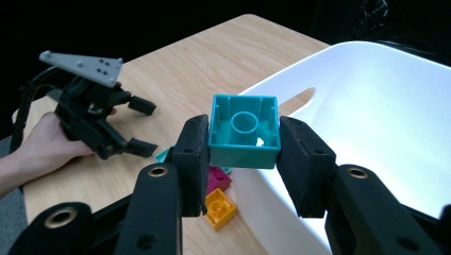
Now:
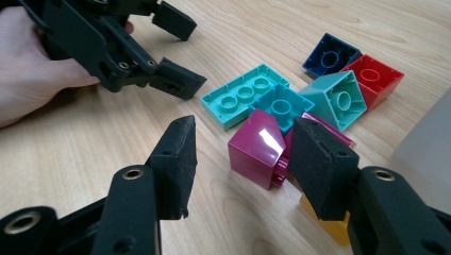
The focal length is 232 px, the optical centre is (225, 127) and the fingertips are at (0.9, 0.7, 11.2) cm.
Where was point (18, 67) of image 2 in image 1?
[52, 147]
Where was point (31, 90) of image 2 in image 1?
[58, 159]
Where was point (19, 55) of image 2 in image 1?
[53, 140]
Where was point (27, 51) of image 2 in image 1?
[56, 137]
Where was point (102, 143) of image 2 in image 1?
[97, 186]
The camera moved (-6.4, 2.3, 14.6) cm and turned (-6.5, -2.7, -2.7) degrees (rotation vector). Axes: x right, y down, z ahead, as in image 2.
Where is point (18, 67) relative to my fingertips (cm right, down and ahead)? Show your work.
In image 1: (52, 147)
Lens distortion: small
With the camera's turn undone = (52, 147) rotated by (6.5, 2.7, 2.7) degrees = (69, 113)
Parallax in x = 69 - 18 = 51 px
Pixels from centre = 69 - 225 = -156 px
Depth = (focal length × move right - pixels from centre × move ahead) / parallax = (232 × (-6.4) - (-156) × 14.6) / 51 = (-1484.8 - (-2277.6)) / 51 = 792.8 / 51 = 15.5 cm
Right of the camera = (x - centre x) × depth / focal length = (18 - 225) × 15.5 / 232 = -13.8 cm
Down from the camera = (y - centre y) × depth / focal length = (67 - 127) × 15.5 / 232 = -4.0 cm
Offset = (right, down, depth) - fingertips = (-13.8, -4.0, 15.5) - (0.9, 0.7, 11.2) = (-14.7, -4.7, 4.3) cm
Between the fingers? no
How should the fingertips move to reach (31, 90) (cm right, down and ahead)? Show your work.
In image 1: (58, 159)
Lens distortion: small
With the camera's turn undone = (58, 159) rotated by (6.5, 2.7, 2.7) degrees = (75, 125)
Parallax in x = 75 - 31 = 44 px
Pixels from centre = 75 - 225 = -150 px
Depth = (focal length × move right - pixels from centre × move ahead) / parallax = (232 × (-6.4) - (-150) × 14.6) / 44 = (-1484.8 - (-2190)) / 44 = 705.2 / 44 = 16.0 cm
Right of the camera = (x - centre x) × depth / focal length = (31 - 225) × 16.0 / 232 = -13.4 cm
Down from the camera = (y - centre y) × depth / focal length = (90 - 127) × 16.0 / 232 = -2.6 cm
Offset = (right, down, depth) - fingertips = (-13.4, -2.6, 16.0) - (0.9, 0.7, 11.2) = (-14.3, -3.3, 4.8) cm
Between the fingers? no
